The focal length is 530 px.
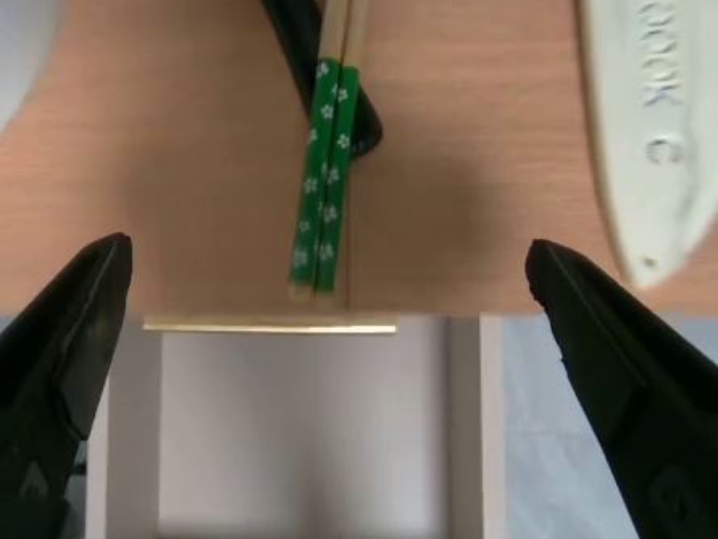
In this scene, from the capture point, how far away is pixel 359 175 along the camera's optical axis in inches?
7.46

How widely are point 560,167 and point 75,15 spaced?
19.0 centimetres

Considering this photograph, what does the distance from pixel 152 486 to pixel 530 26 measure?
1.774 ft

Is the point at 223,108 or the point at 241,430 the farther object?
the point at 241,430

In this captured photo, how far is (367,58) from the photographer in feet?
0.646

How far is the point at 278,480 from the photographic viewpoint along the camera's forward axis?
55.9cm

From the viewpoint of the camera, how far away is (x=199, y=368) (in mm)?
556

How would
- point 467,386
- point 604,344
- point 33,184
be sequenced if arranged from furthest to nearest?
point 467,386
point 33,184
point 604,344

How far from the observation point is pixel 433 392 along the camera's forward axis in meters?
0.568

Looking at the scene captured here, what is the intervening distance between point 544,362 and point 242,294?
32.94 inches

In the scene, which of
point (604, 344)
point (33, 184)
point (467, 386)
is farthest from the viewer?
point (467, 386)

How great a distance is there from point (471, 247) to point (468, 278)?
11mm

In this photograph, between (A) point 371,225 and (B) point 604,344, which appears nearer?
(B) point 604,344

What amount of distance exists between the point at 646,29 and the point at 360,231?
12.0 cm

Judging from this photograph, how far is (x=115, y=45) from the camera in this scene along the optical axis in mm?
190

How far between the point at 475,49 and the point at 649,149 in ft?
0.225

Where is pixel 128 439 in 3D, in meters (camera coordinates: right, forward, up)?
(-0.213, 0.465, -0.158)

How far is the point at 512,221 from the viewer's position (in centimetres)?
19.0

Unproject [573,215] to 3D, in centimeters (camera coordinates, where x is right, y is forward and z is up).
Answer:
(7.2, 18.9, 1.9)

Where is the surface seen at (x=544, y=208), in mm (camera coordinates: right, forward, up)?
(63, 190, 21)

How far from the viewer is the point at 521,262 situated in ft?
0.619

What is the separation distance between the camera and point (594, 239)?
0.620 feet

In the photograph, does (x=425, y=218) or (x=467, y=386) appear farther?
(x=467, y=386)
